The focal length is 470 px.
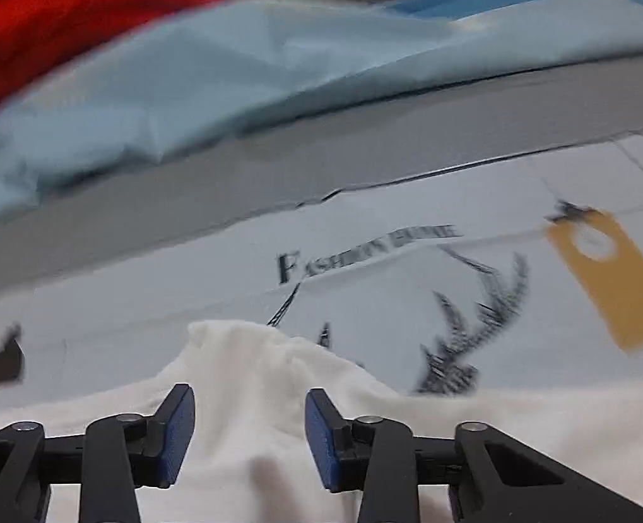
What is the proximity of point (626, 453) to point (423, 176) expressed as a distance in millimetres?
252

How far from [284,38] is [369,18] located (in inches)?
4.81

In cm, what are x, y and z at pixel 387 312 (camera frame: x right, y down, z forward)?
(3.9, 2.9, 27.4)

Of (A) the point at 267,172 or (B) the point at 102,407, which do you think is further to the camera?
(A) the point at 267,172

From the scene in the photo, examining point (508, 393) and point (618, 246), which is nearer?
point (508, 393)

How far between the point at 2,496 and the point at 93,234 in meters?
0.41

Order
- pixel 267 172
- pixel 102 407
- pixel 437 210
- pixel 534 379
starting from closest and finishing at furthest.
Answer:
pixel 534 379 < pixel 102 407 < pixel 437 210 < pixel 267 172

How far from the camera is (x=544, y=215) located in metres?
0.31

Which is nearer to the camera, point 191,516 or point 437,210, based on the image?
point 191,516

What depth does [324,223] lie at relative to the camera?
1.142ft

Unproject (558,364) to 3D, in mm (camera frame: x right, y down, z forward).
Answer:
(127, 51, 223)

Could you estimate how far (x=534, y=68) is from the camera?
0.48m

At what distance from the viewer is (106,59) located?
487 millimetres

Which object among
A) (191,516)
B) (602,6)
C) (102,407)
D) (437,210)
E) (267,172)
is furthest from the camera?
(602,6)

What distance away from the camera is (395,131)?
42.7cm

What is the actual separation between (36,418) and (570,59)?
2.117 ft

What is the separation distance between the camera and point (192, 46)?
1.561 ft

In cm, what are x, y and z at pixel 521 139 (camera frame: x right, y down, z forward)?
(17.7, -10.6, 37.9)

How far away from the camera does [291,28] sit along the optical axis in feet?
1.57

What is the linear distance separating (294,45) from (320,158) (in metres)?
0.15

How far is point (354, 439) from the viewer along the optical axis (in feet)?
0.32

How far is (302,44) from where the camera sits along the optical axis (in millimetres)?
478

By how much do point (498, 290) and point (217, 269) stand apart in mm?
195
